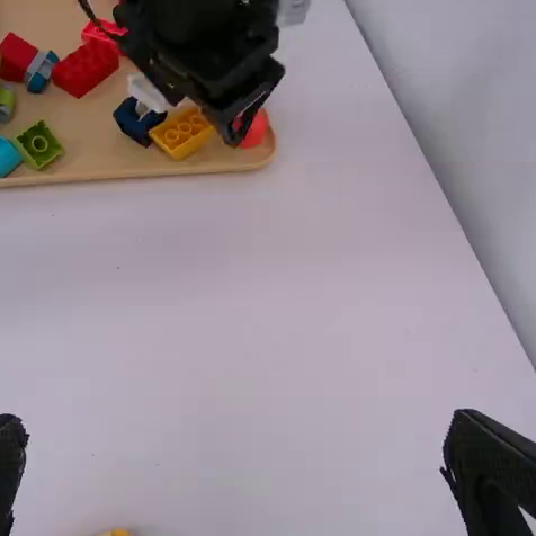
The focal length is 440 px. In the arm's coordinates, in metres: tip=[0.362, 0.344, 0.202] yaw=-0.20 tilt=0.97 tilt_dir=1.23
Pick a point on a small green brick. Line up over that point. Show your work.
Small green brick: pixel (39, 145)
Spot straight below the gripper: (173, 493)
Gap right in the picture ≈ -0.137 m
Gap up in the picture ≈ 0.275 m
Picture right, in the arm's axes = (cos(yaw), sin(yaw)) = (cos(-0.20), sin(-0.20)) = (0.980, -0.199)
Picture up, in the arm's axes = (-sin(yaw), cos(yaw)) = (0.199, 0.980)
Move = gap right × picture right + gap up × picture up = -0.137 × (0.980, -0.199) + 0.275 × (0.199, 0.980) = (-0.080, 0.297) m
Goal = tip + move = (0.362, 0.344) + (-0.080, 0.297) = (0.282, 0.641) m
Distance to move = √((-0.080)² + 0.297²) = 0.308 m
Lined up before moving (within 0.02 m)? 0.308 ≥ 0.02, so no
